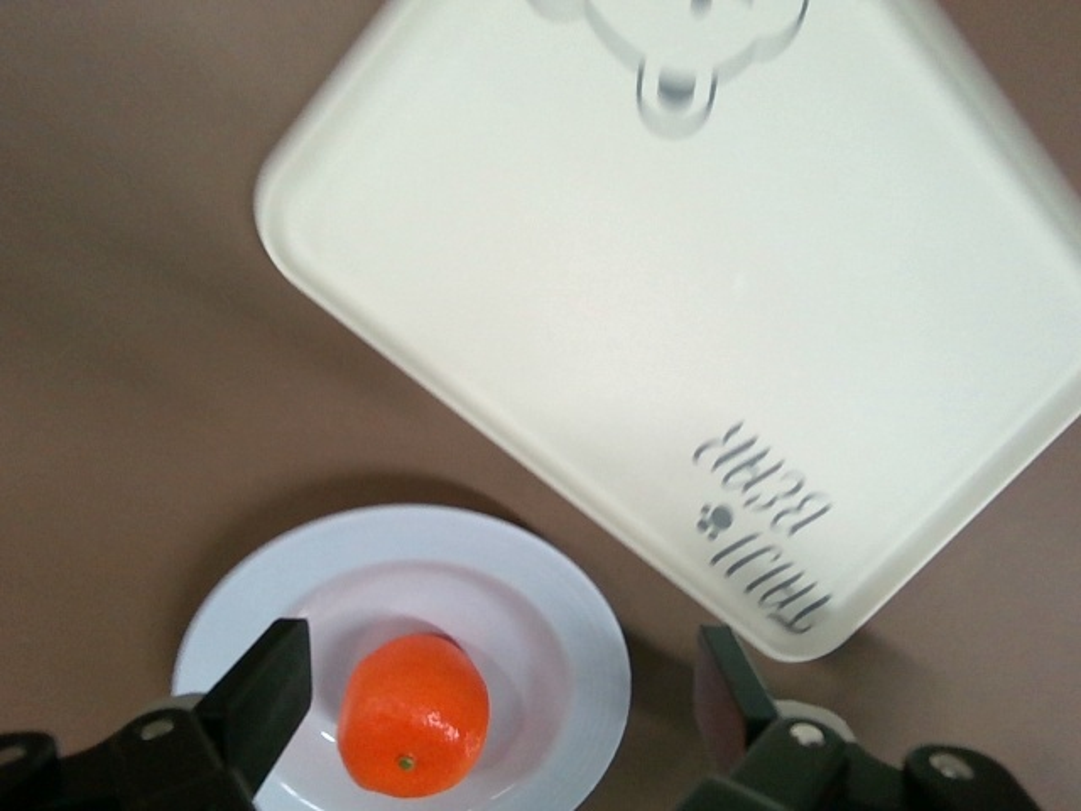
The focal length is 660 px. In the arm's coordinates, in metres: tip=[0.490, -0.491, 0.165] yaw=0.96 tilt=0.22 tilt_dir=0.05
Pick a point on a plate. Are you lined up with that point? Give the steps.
Plate: pixel (566, 617)
Where the gripper would land: (479, 456)
Error right in the picture ~ 0.039 m
Error up in the picture ~ -0.078 m
Picture right, in the arm's axes = (cos(yaw), sin(yaw)) = (cos(0.96), sin(0.96)) = (0.574, 0.819)
Picture up, in the arm's axes = (-sin(yaw), cos(yaw)) = (-0.819, 0.574)
Move = error right * picture right + error up * picture up = 0.039 * (0.574, 0.819) + (-0.078) * (-0.819, 0.574) = (0.086, -0.013) m
New position = tip + move = (0.490, -0.491) + (0.086, -0.013) = (0.576, -0.504) m
Length of the move = sqrt(0.086**2 + (-0.013)**2) = 0.087 m
Lined up (within 0.02 m)? 0.087 >= 0.02, so no
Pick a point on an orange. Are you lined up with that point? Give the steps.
Orange: pixel (416, 717)
Where the gripper would land: (479, 456)
Error right in the picture ~ -0.035 m
Error up in the picture ~ -0.102 m
Picture right, in the arm's axes = (cos(yaw), sin(yaw)) = (cos(0.96), sin(0.96)) = (0.574, 0.819)
Picture up, in the arm's axes = (-sin(yaw), cos(yaw)) = (-0.819, 0.574)
Move = error right * picture right + error up * picture up = -0.035 * (0.574, 0.819) + (-0.102) * (-0.819, 0.574) = (0.063, -0.087) m
New position = tip + move = (0.490, -0.491) + (0.063, -0.087) = (0.553, -0.578) m
Length of the move = sqrt(0.063**2 + (-0.087)**2) = 0.107 m
Lined up (within 0.02 m)? 0.107 >= 0.02, so no
